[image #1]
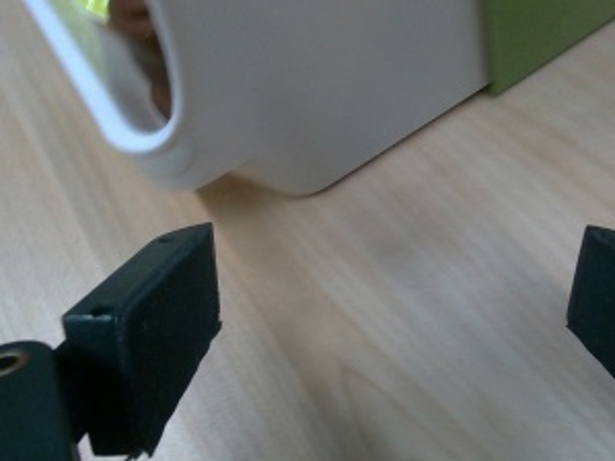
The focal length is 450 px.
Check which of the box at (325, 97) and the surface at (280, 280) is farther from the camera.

The surface at (280, 280)

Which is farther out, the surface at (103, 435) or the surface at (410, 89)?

The surface at (410, 89)

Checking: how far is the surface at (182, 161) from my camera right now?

116 millimeters

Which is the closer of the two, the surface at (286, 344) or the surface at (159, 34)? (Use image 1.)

The surface at (159, 34)

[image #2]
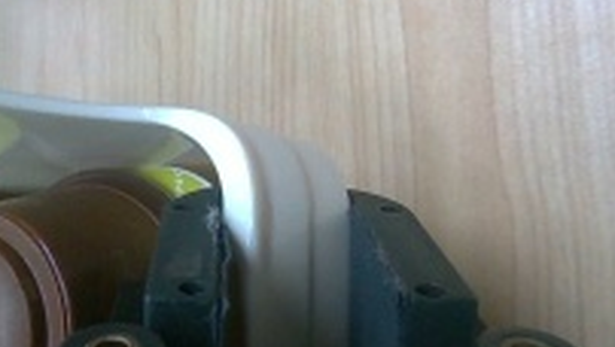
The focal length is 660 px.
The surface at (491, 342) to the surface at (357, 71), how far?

97 millimeters

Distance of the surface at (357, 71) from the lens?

159 millimeters

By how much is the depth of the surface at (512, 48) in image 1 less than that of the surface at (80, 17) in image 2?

162 millimeters

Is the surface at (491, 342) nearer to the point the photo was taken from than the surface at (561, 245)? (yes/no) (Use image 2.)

Yes

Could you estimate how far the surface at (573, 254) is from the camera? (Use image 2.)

114 millimeters

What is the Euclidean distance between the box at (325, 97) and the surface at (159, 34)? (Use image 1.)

52 millimeters

